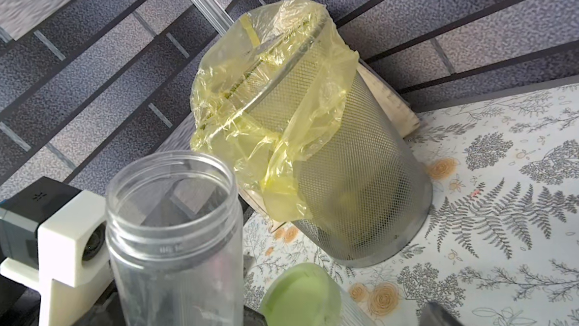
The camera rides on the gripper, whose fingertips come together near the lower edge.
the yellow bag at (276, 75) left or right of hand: Right
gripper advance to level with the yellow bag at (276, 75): 10.5 in
